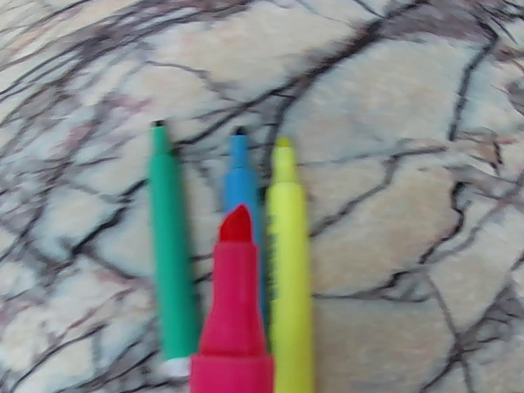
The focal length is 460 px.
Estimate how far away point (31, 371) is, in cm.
19.9
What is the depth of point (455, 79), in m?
0.196
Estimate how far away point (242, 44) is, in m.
0.232
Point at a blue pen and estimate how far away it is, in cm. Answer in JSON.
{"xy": [241, 182], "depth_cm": 18.9}
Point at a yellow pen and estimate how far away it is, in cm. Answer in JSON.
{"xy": [292, 346], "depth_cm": 16.3}
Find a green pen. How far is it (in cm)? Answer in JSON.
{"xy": [176, 287], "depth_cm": 18.2}
